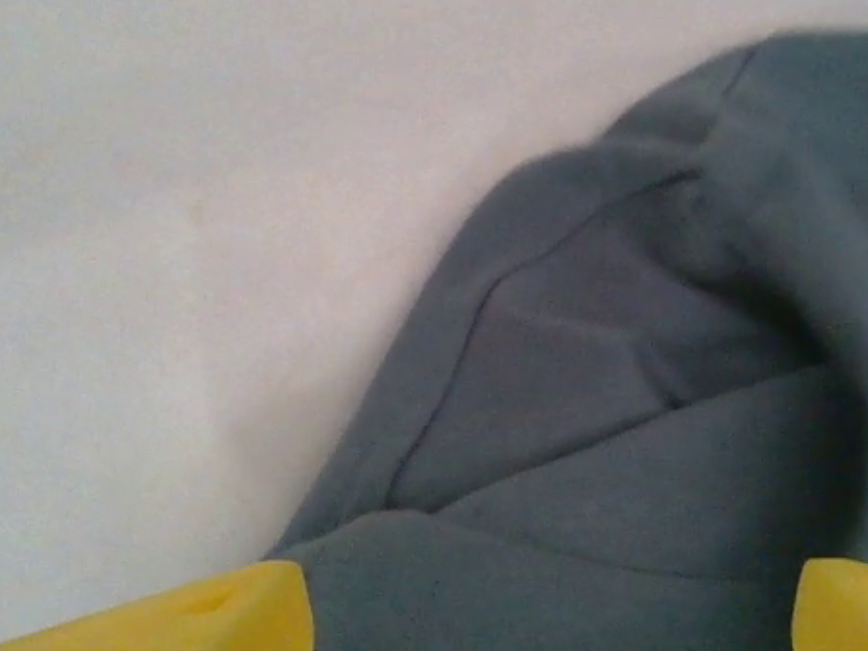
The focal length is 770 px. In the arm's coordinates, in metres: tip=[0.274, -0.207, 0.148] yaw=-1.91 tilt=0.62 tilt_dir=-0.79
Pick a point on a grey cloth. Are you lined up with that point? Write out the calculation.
Grey cloth: pixel (696, 434)
Spot straight below the gripper: (428, 493)
Error right in the image ≈ 0.068 m
Error up in the image ≈ 0.014 m
Image right, in the arm's axes = (cos(yaw), sin(yaw)) = (cos(-1.91), sin(-1.91)) = (-0.333, -0.943)
Image up, in the arm's axes = (-sin(yaw), cos(yaw)) = (0.943, -0.333)
Move = error right × image right + error up × image up = 0.068 × (-0.333, -0.943) + 0.014 × (0.943, -0.333) = (-0.009, -0.069) m
New position = tip + move = (0.274, -0.207) + (-0.009, -0.069) = (0.265, -0.276) m
Length of the move = √((-0.009)² + (-0.069)²) = 0.070 m
Lined up (within 0.02 m)? 0.070 ≥ 0.02, so no
